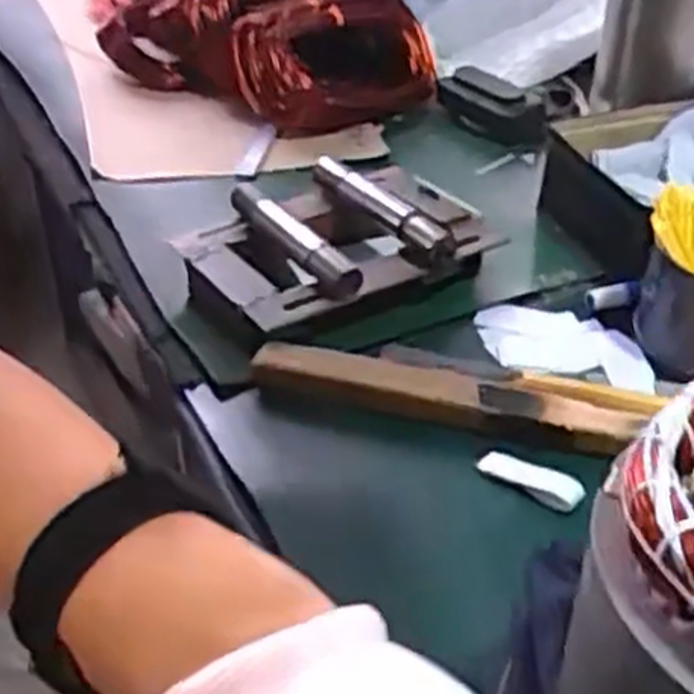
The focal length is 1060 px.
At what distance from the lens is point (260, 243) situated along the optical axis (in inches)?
28.97

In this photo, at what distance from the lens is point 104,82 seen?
1.038 metres

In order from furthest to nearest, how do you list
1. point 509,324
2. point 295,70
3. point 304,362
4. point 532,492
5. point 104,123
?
point 104,123
point 295,70
point 509,324
point 304,362
point 532,492

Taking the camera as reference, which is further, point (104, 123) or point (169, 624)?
point (104, 123)

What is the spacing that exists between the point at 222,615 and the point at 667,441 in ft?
0.560

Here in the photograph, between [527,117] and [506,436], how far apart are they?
16.02 inches

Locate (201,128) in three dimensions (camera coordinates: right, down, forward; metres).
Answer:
(-0.133, -0.200, 0.975)

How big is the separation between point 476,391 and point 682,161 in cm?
32.1

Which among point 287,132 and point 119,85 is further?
point 119,85

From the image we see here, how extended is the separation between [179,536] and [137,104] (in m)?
0.795

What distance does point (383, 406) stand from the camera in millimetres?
635

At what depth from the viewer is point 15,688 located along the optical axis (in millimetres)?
1353

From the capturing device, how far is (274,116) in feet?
3.182

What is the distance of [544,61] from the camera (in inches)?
41.20

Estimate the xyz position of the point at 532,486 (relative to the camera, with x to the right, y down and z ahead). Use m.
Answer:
(0.102, 0.077, 0.582)

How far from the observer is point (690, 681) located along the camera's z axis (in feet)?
1.051

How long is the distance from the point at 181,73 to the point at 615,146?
43.2cm

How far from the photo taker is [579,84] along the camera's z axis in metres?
0.998

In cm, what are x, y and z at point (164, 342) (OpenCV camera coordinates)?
(-11.8, -0.3, 69.6)

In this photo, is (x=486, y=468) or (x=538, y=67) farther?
(x=538, y=67)

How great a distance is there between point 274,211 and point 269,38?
0.271 metres

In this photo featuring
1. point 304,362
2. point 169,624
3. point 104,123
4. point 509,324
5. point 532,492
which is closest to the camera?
point 169,624

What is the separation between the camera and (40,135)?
989mm
